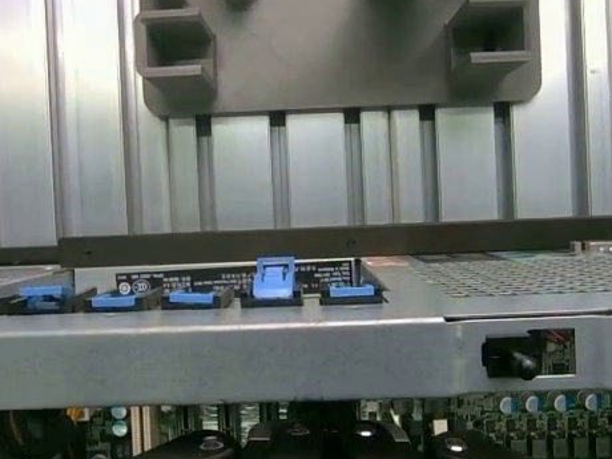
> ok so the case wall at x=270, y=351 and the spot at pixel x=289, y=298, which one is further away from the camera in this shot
spot at pixel x=289, y=298
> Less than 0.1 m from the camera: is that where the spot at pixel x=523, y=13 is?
no
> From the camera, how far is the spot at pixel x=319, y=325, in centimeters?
11.2
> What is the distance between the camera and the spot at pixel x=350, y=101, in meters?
0.276
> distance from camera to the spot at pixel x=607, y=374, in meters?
0.111
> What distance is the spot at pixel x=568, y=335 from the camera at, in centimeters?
11.1
